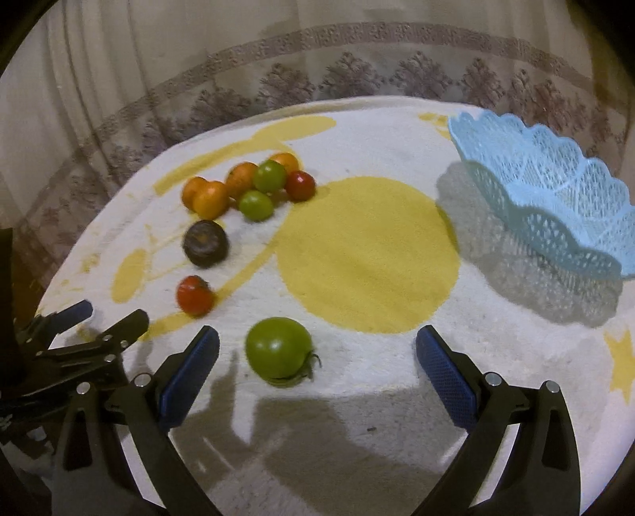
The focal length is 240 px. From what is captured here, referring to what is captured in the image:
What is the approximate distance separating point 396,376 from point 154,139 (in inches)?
29.49

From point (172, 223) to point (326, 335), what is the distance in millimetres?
227

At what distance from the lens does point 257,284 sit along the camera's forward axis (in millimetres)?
172

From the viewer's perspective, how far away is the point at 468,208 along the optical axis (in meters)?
0.17

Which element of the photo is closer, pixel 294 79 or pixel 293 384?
pixel 293 384

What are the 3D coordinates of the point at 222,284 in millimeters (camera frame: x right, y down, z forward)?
(-71, 19, 179)

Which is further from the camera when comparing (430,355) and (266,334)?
(266,334)

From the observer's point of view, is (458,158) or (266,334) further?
(458,158)

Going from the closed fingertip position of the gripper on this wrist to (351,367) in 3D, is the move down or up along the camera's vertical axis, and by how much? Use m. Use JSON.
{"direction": "down", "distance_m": 0.021}

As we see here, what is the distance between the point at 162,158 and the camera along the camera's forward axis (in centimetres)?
43.9

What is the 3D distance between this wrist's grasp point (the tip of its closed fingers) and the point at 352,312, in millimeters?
25

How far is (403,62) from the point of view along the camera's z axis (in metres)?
0.37

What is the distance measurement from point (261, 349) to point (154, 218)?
0.863ft

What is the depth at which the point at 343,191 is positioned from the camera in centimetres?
22.2

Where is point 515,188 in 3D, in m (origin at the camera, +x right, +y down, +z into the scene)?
(0.192, -0.068, 0.167)

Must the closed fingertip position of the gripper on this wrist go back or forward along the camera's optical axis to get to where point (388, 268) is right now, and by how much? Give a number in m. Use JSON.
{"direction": "forward", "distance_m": 0.025}

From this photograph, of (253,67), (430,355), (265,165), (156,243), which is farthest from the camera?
(253,67)

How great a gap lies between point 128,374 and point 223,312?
0.342ft

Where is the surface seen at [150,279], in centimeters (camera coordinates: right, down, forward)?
(-16.0, 1.9, 20.0)

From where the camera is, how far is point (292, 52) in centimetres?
37.7

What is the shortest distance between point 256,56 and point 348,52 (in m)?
0.20

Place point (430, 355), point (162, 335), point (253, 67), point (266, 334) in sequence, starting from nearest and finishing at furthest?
point (430, 355), point (266, 334), point (162, 335), point (253, 67)

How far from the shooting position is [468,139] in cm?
16.0

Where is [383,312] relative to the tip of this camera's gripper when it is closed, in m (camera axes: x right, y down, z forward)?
(0.039, -0.006, 0.007)

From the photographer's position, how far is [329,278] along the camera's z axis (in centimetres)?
16.2

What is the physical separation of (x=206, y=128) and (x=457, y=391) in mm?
677

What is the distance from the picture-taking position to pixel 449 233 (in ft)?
0.52
